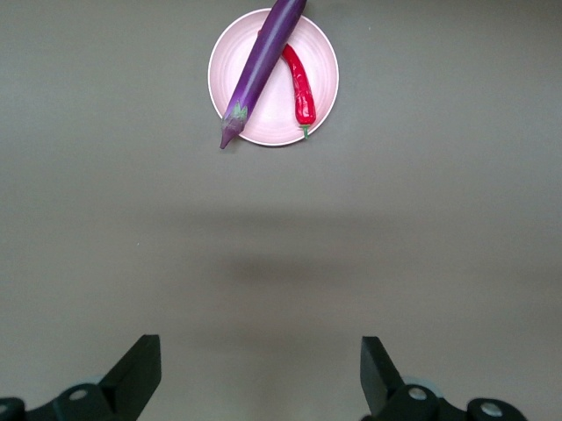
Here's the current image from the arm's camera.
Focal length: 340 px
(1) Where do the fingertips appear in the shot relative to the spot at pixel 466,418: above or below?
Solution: above
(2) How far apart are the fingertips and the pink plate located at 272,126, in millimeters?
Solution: 428 millimeters
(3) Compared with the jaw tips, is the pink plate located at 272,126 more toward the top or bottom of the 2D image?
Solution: top
